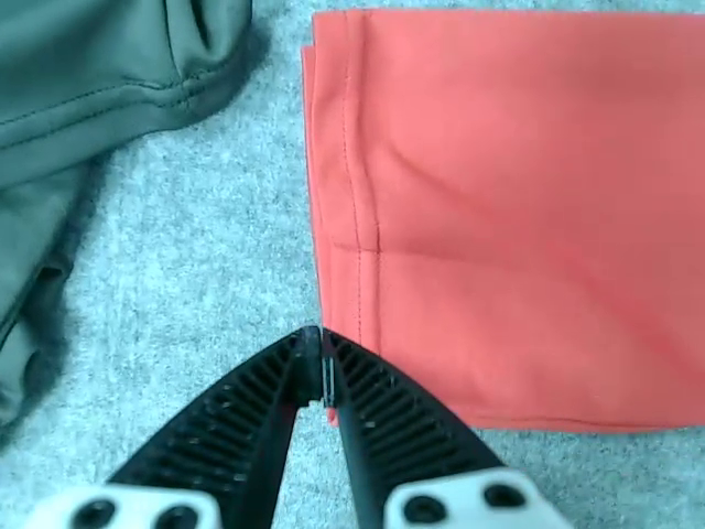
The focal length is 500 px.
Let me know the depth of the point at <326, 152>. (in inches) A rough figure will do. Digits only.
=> 7
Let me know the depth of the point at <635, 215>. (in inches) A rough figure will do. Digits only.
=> 7
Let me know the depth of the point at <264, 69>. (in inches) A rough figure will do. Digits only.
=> 7
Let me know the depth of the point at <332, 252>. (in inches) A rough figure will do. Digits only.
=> 7
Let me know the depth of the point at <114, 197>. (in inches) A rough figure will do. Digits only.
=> 7
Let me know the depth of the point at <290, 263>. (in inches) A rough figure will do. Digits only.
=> 7
